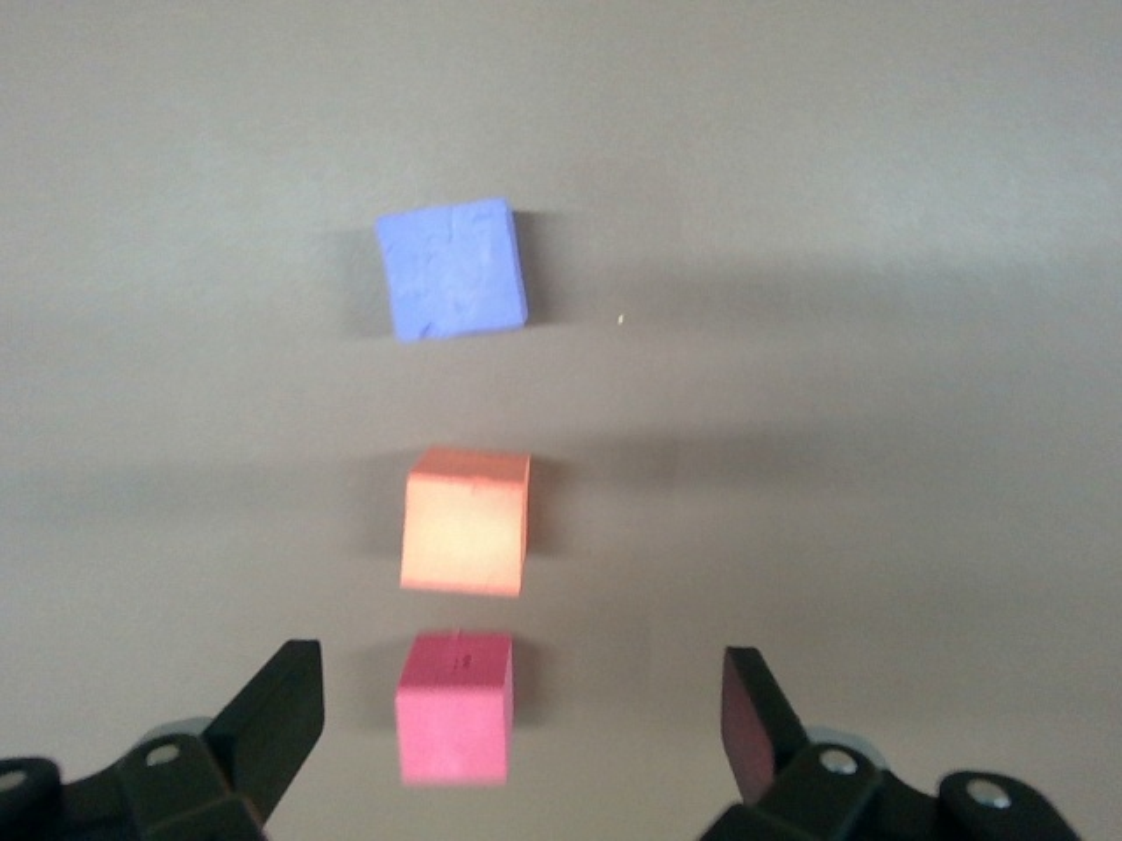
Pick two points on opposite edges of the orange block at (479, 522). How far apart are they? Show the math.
Physical size ≈ 6.1 cm
Edges: (404, 516), (525, 526)
Size in pixels = √((525 - 404)² + (526 - 516)²) = 121 px
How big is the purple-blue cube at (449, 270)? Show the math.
Physical size ≈ 6.0 cm
Edges: (388, 280), (517, 261)
Size in pixels = √((517 - 388)² + (280 - 261)²) = 130 px
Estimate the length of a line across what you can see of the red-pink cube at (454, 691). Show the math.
Physical size ≈ 8.4 cm
Edges: (454, 633), (454, 784)
Size in pixels = 784 - 633 = 151 px
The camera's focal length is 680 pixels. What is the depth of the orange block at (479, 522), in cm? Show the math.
Depth = focal length · physical size / size in pixels = 680 · 6.1 / 121 = 34.3 cm
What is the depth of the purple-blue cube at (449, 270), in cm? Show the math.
Depth = focal length · physical size / size in pixels = 680 · 6.0 / 130 = 31.4 cm
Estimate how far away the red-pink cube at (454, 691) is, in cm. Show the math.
Depth = focal length · physical size / size in pixels = 680 · 8.4 / 151 = 37.8 cm
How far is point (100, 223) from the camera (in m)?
0.36
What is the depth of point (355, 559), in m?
0.41
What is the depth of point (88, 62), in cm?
34.7
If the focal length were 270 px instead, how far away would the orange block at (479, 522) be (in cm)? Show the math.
Depth = focal length · physical size / size in pixels = 270 · 6.1 / 121 = 13.6 cm
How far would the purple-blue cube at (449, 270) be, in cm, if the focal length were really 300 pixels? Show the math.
Depth = focal length · physical size / size in pixels = 300 · 6.0 / 130 = 13.8 cm
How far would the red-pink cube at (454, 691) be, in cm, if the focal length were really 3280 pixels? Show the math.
Depth = focal length · physical size / size in pixels = 3280 · 8.4 / 151 = 182.5 cm
